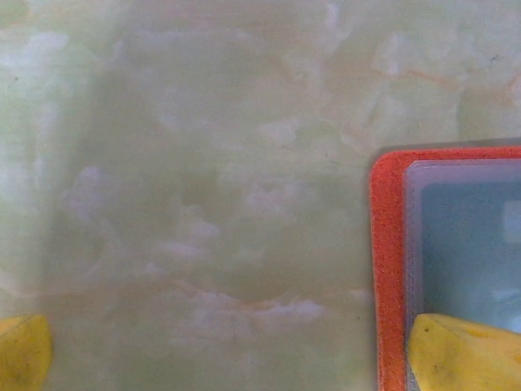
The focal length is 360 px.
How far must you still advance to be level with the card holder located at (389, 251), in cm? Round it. roughly 1 centimetre
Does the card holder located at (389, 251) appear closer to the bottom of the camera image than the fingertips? no
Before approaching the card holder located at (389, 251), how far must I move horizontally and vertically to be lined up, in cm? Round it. 4 centimetres right, 1 centimetre up
